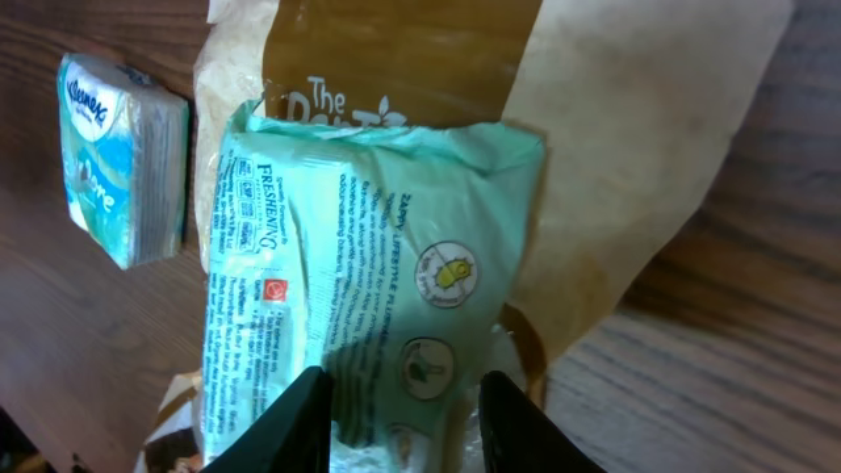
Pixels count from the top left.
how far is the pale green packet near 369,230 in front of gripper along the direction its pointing around 0.006 m
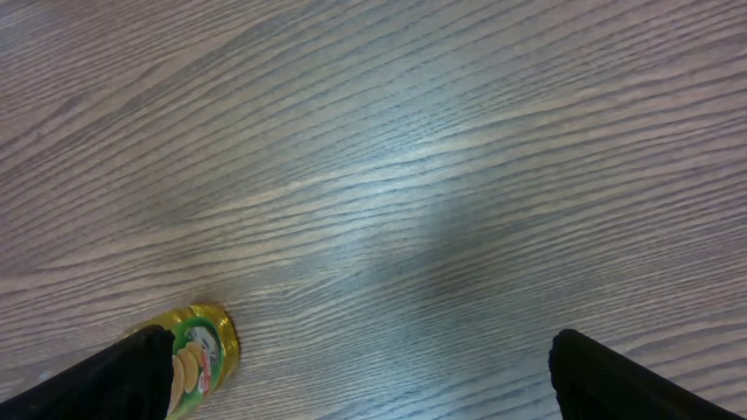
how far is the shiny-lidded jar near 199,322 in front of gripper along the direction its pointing around 0.129 m
